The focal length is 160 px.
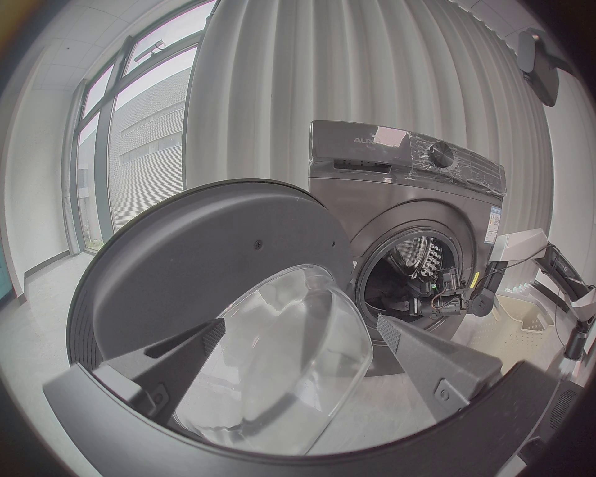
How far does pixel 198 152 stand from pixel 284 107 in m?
0.48

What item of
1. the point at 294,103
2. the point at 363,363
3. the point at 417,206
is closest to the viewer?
the point at 363,363

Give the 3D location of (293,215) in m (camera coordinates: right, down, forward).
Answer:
(-0.003, -0.021, 0.148)

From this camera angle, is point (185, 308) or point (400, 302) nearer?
point (185, 308)

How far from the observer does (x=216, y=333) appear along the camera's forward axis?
85 mm

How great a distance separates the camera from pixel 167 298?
76mm

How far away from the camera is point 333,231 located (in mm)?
216

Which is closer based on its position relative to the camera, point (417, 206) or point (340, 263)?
point (340, 263)

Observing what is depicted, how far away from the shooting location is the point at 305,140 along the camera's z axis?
26.10 inches

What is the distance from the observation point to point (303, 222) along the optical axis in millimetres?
162

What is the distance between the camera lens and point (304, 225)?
6.45 inches

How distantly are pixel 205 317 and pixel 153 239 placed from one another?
6.3cm

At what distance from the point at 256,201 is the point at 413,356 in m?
0.14

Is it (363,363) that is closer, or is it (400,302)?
(363,363)

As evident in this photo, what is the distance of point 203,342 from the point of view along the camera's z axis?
0.07 meters

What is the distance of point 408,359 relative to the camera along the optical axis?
0.197 feet

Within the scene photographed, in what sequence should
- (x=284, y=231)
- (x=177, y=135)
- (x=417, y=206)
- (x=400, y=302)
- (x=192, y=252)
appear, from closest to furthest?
(x=192, y=252)
(x=284, y=231)
(x=417, y=206)
(x=400, y=302)
(x=177, y=135)

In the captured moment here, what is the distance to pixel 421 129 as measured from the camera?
0.60 meters

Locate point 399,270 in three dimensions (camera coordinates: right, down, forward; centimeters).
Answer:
(46.4, 14.9, 65.3)

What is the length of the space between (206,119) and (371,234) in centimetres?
92.9

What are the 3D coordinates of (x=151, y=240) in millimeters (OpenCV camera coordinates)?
(-80, 1, 70)

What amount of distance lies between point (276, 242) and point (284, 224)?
0.02 meters

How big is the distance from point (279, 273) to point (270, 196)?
71mm
